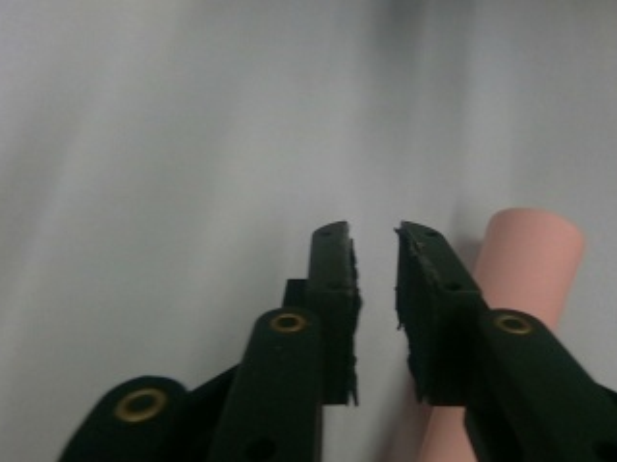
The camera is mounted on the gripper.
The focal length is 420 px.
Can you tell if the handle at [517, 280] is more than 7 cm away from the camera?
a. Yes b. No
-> a
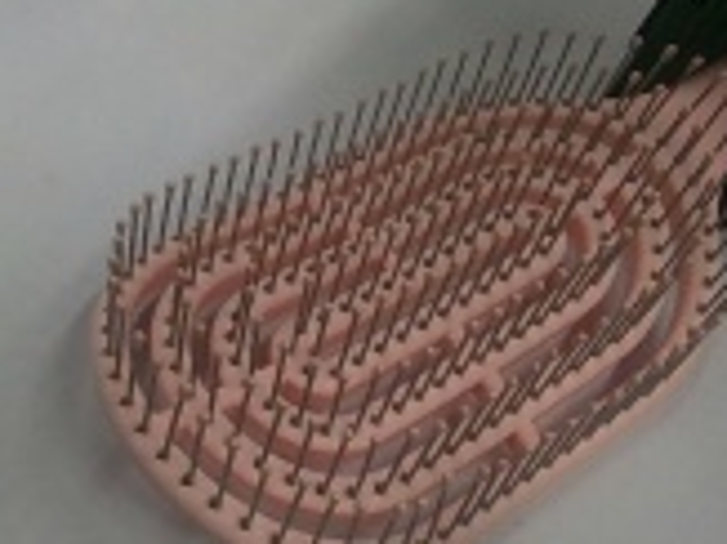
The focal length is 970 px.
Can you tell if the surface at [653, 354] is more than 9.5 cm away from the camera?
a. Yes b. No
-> a
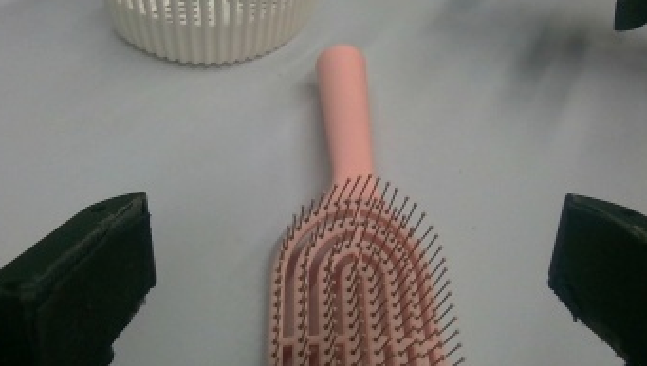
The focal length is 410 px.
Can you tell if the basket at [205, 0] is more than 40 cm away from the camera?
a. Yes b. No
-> b
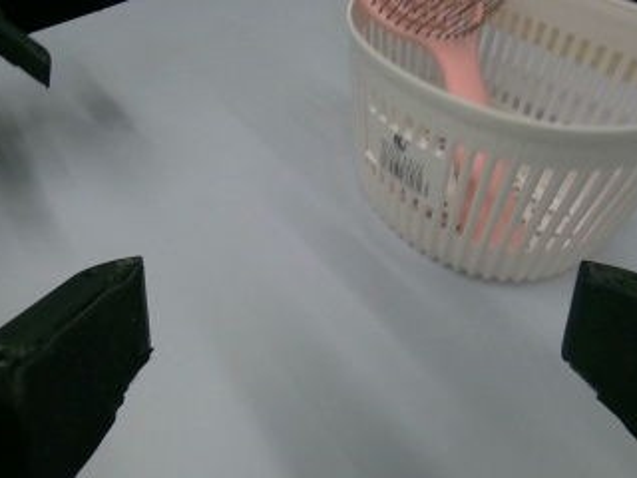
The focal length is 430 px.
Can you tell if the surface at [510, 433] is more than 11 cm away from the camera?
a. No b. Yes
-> b
